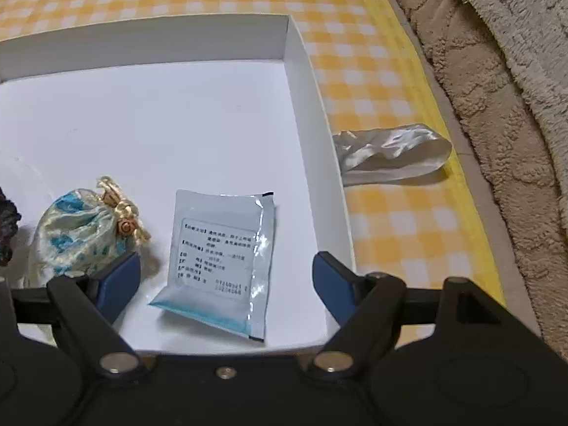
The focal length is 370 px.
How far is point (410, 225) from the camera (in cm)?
24.4
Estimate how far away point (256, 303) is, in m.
0.204
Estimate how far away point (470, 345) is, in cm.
5.2
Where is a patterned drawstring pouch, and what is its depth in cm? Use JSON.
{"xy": [79, 231], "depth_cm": 18.6}
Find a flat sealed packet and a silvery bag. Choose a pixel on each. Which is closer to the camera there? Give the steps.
Flat sealed packet: pixel (222, 258), depth ≈ 21.7 cm
Silvery bag: pixel (393, 153), depth ≈ 26.6 cm
Compare the depths: 21.7 < 26.6
Closer to the camera: flat sealed packet
